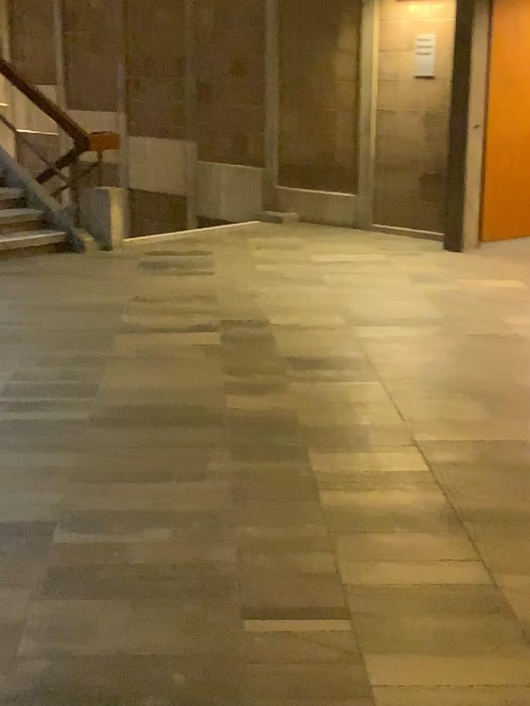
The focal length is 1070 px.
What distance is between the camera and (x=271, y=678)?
2744 mm

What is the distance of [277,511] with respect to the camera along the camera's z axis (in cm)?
373

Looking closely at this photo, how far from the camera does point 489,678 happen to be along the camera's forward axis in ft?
9.06

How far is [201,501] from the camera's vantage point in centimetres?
379

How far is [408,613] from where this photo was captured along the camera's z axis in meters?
3.07

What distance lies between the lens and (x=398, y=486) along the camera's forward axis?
156 inches

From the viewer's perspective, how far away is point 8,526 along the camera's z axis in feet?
11.7

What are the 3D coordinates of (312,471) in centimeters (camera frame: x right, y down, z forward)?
(18, 44, 407)

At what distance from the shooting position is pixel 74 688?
2679 millimetres

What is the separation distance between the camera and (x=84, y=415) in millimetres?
4613
